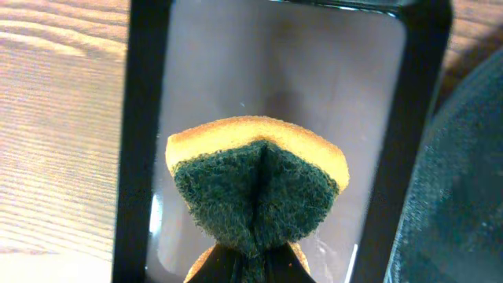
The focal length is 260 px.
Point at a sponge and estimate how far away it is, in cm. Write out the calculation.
Position in the image: (261, 174)
Edges: (191, 213), (348, 174)
Span in pixels = sqrt((348 - 191)**2 + (213 - 174)**2) = 162 px
Physical span ~ 5.0 cm
Distance from the camera = focal length * physical span / span in pixels = 260 * 5.0 / 162 = 8.0 cm
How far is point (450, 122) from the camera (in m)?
0.18
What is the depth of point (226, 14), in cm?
18.7
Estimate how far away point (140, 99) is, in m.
0.18
